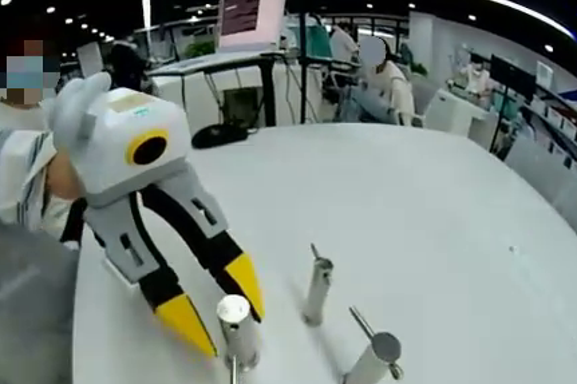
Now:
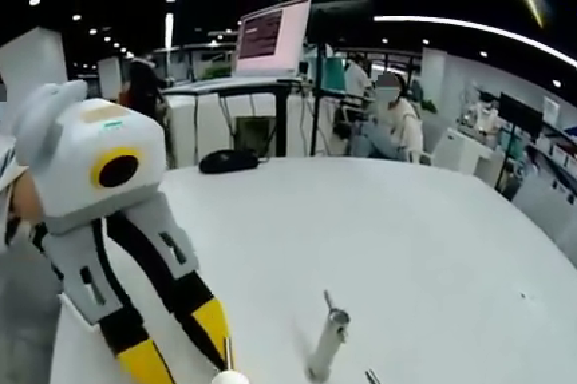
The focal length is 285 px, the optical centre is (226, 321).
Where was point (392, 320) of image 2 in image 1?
[380, 270]
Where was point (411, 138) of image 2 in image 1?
[400, 100]
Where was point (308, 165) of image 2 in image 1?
[299, 133]
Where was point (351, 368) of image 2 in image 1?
[342, 313]
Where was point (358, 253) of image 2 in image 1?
[346, 212]
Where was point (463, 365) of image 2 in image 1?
[450, 310]
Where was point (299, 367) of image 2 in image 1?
[295, 313]
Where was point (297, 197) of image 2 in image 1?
[287, 164]
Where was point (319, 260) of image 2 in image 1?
[309, 220]
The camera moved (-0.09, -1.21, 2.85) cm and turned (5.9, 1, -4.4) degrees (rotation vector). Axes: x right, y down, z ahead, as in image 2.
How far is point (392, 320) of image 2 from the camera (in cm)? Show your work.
Match in image 1: (380, 270)
Lens distortion: too large to triangulate
Depth by eye ~ 22.7 cm
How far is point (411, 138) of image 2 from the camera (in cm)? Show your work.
Match in image 1: (400, 100)
Lens distortion: too large to triangulate
Depth by eye ~ 136.6 cm
